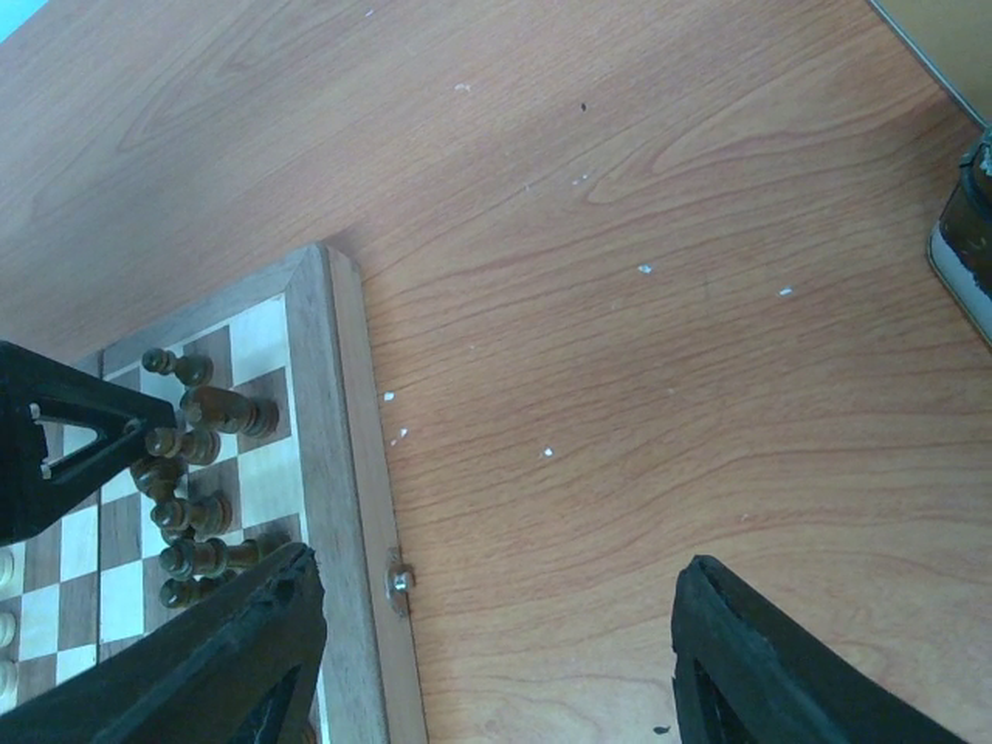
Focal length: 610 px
How far is the pawn at pixel 194,371 displaced sideways from the gripper fingers?

left: 0.135 m

how far in front of the tool tip is the pawn at pixel 194,371, along the approach

roughly 0.162 m

What is the distance that the fingertips are from the board at pixel 284,337?

roughly 0.191 m

